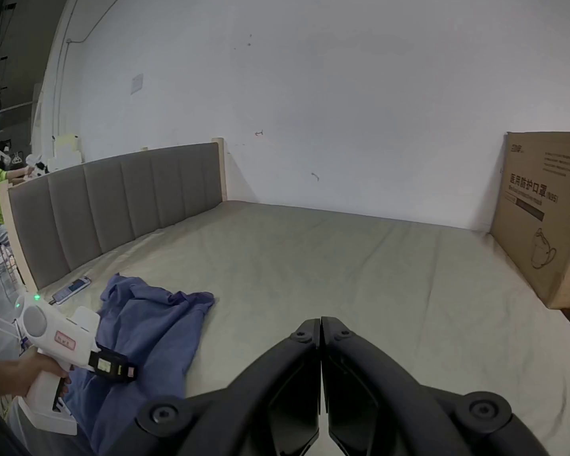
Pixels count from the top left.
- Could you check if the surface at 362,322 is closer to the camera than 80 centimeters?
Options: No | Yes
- Yes
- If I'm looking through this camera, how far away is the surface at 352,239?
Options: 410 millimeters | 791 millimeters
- 791 millimeters
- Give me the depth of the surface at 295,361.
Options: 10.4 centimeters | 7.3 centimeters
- 7.3 centimeters
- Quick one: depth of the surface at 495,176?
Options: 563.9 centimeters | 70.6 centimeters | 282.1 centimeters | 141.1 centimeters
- 70.6 centimeters
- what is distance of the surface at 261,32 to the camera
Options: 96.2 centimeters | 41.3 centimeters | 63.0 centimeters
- 96.2 centimeters
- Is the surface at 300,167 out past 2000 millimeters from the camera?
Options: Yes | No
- No
